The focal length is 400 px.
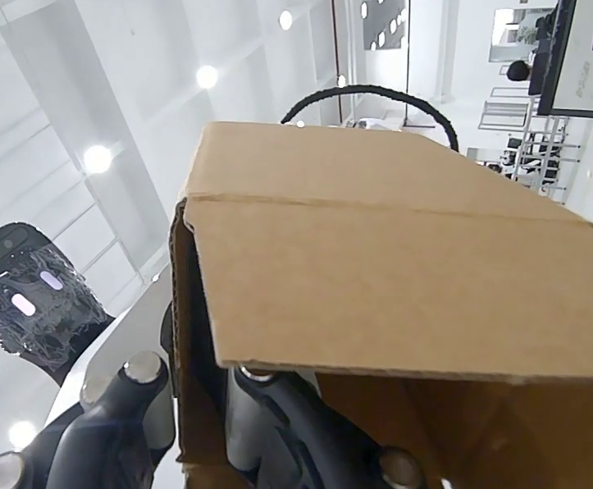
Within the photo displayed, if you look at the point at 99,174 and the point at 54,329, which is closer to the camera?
the point at 54,329

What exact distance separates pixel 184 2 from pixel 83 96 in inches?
59.28

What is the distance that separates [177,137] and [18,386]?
2.927 m

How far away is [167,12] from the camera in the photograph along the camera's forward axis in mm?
3764

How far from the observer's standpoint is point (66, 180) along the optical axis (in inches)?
124.55

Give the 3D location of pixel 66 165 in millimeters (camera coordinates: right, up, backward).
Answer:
(-1995, 693, -3158)

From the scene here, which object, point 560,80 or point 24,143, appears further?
point 24,143

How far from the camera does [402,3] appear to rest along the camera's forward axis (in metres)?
6.664

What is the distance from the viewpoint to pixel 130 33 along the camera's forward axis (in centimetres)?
344.7

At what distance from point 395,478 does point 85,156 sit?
12.374 feet

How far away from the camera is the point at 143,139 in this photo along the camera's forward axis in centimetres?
363.0

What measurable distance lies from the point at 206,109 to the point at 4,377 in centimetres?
339.2

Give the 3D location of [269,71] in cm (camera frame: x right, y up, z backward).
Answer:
(-39.2, 221.6, -519.5)

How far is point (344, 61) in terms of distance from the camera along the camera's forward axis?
6859 millimetres

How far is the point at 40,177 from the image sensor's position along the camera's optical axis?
9.773ft

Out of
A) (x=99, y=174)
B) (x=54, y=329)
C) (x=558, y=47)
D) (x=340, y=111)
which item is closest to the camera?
(x=54, y=329)

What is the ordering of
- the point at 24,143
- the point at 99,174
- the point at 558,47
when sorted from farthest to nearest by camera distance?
the point at 99,174, the point at 24,143, the point at 558,47

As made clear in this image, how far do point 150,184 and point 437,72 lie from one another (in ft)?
17.731

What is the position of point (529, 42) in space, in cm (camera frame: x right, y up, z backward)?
(332.8, 291.3, -627.6)

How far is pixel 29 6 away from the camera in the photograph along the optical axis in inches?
110.56

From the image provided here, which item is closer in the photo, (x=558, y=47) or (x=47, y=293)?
(x=47, y=293)

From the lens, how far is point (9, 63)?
8.993 feet

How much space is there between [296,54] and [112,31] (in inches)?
114.37
